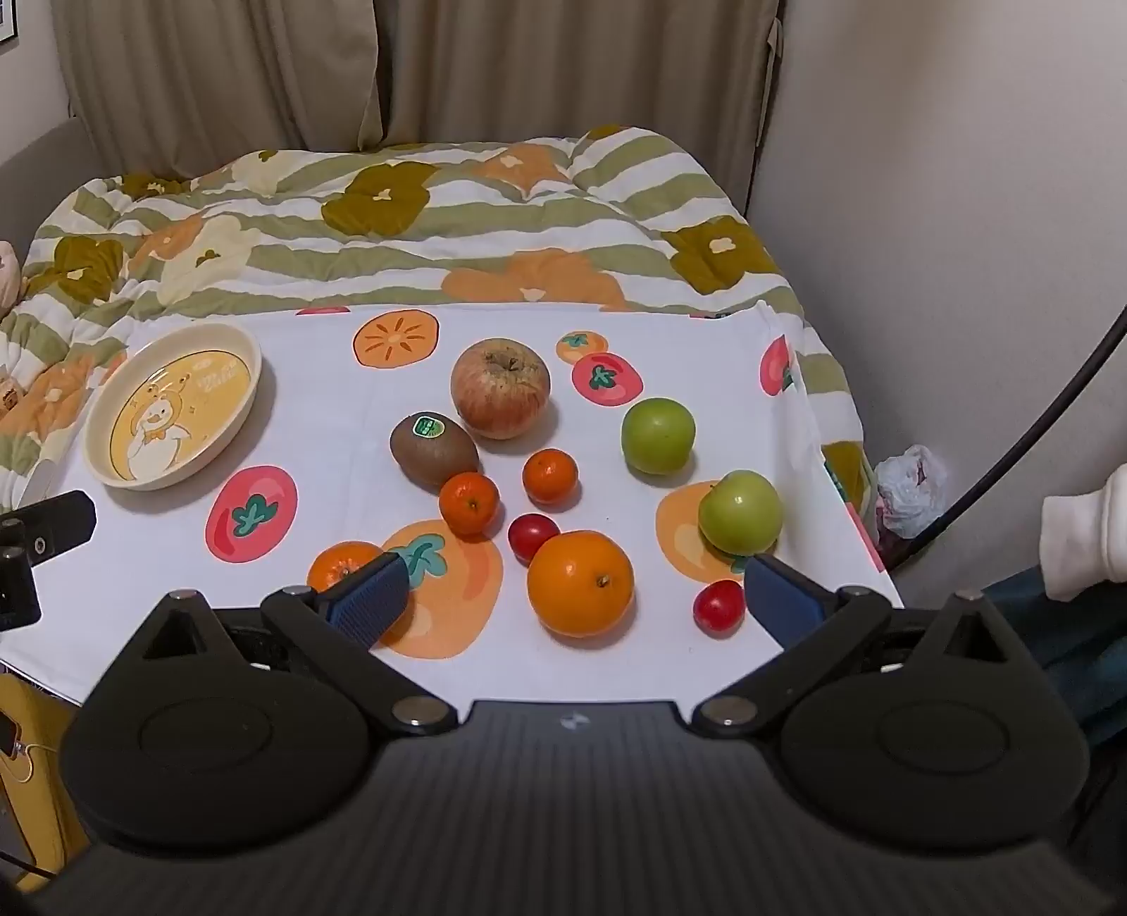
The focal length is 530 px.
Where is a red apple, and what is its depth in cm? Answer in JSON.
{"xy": [499, 382], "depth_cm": 34.7}
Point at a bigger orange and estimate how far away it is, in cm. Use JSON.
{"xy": [581, 577], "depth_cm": 27.2}
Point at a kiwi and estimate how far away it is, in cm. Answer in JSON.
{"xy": [432, 449], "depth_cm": 33.9}
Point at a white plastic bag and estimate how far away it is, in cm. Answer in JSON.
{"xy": [909, 481], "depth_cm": 71.7}
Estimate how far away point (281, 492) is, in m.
0.344
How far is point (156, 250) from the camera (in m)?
0.852
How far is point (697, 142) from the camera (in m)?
1.322
